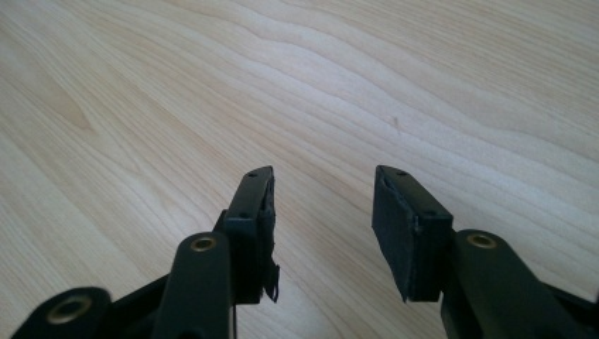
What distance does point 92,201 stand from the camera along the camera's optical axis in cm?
17.6

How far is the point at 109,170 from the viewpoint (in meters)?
0.180

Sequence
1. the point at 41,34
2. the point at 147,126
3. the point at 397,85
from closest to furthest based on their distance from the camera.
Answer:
the point at 397,85, the point at 147,126, the point at 41,34

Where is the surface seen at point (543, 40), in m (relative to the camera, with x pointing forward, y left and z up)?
(0.151, -0.121, 0.064)

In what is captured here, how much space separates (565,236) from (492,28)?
4.17 inches

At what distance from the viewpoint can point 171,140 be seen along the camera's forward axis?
0.177 m

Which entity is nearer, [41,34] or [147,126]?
[147,126]

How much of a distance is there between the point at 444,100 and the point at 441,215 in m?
0.103

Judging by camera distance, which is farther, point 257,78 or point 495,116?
point 257,78

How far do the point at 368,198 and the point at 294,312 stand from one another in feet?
0.206

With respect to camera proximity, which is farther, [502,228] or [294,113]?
[294,113]

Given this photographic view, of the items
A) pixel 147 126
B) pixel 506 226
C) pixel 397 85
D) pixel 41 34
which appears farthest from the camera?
pixel 41 34

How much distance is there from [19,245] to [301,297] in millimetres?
169

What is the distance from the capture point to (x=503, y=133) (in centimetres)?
14.3

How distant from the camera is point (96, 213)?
174 millimetres

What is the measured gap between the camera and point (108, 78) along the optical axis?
0.199 metres

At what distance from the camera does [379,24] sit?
0.560 ft

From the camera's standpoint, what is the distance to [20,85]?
213mm

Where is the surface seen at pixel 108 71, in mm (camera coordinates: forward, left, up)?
(200, 125, 64)

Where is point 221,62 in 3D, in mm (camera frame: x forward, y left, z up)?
(185, 47, 64)

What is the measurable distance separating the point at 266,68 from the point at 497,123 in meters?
0.123

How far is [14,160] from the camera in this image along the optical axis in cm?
19.6

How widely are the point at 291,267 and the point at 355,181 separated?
0.169 feet
